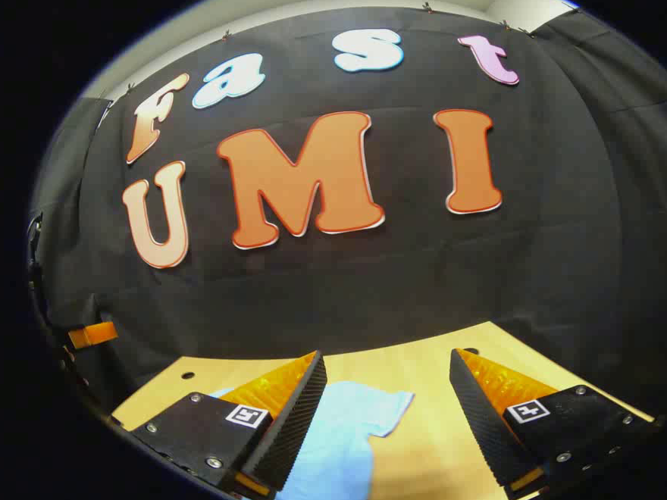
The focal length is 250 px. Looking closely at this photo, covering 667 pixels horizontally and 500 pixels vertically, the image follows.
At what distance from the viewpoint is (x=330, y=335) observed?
0.62 m

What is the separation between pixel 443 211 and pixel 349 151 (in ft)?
0.84

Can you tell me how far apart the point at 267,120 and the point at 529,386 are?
0.61 m

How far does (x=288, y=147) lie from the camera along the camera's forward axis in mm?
473

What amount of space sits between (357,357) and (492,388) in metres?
0.57

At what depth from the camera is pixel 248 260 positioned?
552 mm

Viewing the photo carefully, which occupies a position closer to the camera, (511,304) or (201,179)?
(201,179)

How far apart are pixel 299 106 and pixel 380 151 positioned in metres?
0.22

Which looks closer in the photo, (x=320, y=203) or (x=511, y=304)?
(x=320, y=203)

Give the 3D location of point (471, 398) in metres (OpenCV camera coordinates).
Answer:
(0.061, 0.082, 0.081)

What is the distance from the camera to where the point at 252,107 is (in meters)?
0.45

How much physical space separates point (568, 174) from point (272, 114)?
2.480 ft

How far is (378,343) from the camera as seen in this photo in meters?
0.62

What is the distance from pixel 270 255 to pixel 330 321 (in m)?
0.24

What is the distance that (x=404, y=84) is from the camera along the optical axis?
1.350ft

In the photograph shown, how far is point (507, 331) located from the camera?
56.2 centimetres

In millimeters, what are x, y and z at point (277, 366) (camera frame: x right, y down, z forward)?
(-175, 371, 612)

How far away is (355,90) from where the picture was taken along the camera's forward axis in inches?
16.79

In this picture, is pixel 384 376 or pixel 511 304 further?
pixel 511 304

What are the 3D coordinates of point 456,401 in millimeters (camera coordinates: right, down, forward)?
(200, 308, 309)

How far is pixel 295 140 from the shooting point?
0.47 metres
